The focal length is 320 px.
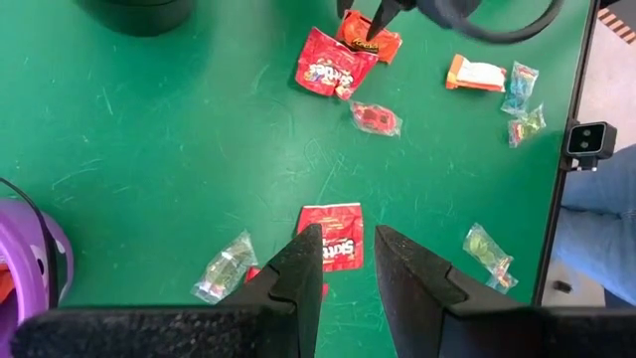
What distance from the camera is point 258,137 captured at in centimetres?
33.4

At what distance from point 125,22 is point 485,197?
1.450 feet

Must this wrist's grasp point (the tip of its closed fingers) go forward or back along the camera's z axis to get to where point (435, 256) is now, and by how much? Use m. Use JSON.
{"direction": "back", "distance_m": 0.029}

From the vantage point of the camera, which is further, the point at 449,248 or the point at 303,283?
the point at 449,248

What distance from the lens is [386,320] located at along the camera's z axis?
0.378 metres

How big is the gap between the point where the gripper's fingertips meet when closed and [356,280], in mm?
275

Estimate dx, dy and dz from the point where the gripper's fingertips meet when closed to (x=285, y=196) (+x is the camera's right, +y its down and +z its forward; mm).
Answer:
(-47, -4, 233)

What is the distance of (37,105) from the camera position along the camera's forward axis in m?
0.275

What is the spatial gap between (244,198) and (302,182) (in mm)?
63

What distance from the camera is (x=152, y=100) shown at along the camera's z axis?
0.303 meters

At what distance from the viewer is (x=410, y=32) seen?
0.392 m

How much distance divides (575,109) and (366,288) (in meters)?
0.421

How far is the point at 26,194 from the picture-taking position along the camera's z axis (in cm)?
27.2

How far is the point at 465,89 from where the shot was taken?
1.367ft

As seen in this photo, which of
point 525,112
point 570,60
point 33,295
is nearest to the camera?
point 33,295

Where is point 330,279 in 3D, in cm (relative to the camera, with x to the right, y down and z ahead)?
(1.1, 10.8, 35.6)

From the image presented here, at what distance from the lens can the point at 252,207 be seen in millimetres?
331

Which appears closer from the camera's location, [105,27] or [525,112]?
[105,27]

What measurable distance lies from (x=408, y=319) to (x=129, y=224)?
296 mm

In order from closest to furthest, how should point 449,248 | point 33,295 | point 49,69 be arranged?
point 33,295 → point 49,69 → point 449,248

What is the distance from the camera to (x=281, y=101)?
0.342 metres

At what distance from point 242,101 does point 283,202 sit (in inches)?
4.40

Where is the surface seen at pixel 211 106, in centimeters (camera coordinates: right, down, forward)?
(-10.9, -7.5, 32.0)

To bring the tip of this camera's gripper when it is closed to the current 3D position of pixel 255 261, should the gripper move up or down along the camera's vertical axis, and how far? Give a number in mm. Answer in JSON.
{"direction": "down", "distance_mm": 62}

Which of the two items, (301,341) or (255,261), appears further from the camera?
(255,261)

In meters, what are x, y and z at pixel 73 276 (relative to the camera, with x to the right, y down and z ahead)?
(-0.219, 0.084, 0.282)

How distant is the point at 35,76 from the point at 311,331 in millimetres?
339
